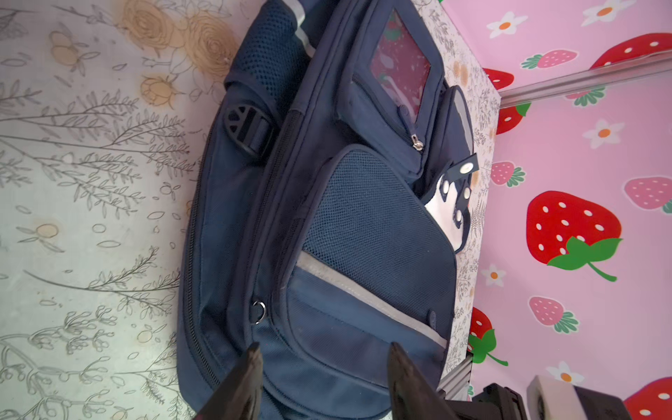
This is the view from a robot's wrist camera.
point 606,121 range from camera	55 cm
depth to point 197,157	19 cm
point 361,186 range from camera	19 cm
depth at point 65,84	14 cm
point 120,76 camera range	16 cm
